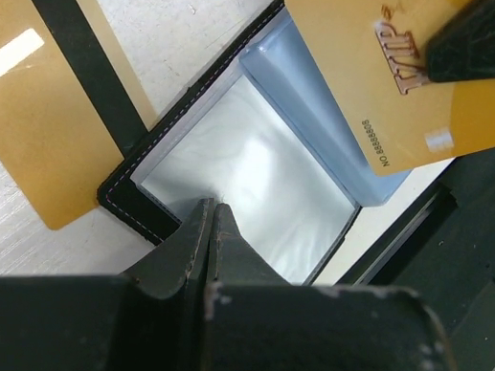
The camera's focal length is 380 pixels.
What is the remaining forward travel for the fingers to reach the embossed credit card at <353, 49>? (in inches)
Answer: About 1.1 in
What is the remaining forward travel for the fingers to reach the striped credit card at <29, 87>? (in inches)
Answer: About 0.7 in
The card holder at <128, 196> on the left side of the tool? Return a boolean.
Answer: True
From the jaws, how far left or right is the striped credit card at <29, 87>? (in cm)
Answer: 6.1 cm left
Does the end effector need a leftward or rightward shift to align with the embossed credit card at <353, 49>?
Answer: Right
